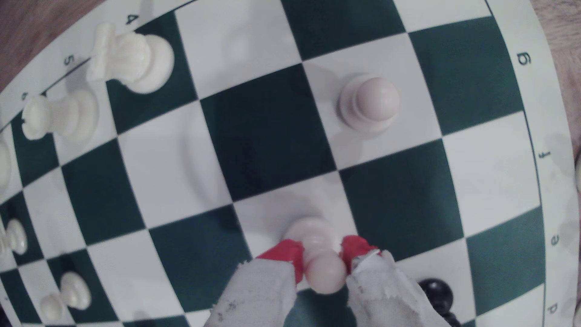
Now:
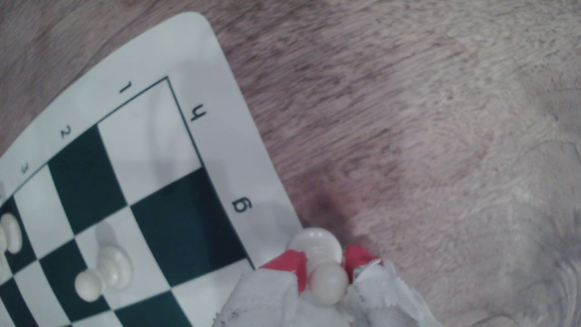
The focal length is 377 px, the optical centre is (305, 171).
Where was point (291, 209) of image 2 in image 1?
[554, 74]
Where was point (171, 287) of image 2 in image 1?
[442, 136]
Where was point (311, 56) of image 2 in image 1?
out of view
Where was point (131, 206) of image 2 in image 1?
[411, 33]
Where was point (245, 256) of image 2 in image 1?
[522, 109]
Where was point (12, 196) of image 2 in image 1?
[171, 12]
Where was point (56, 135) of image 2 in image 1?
out of view
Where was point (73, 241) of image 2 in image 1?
[296, 67]
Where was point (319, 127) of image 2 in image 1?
[564, 20]
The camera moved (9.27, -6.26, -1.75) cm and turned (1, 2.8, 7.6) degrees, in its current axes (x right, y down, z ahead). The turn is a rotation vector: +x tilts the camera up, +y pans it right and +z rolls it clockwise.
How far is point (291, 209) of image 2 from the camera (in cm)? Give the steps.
In image 1: (554, 74)
Lens distortion: too large to triangulate
Depth ~ 13.3 cm
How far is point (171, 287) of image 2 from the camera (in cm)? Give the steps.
In image 1: (442, 136)
Lens distortion: too large to triangulate
Depth ~ 13.7 cm
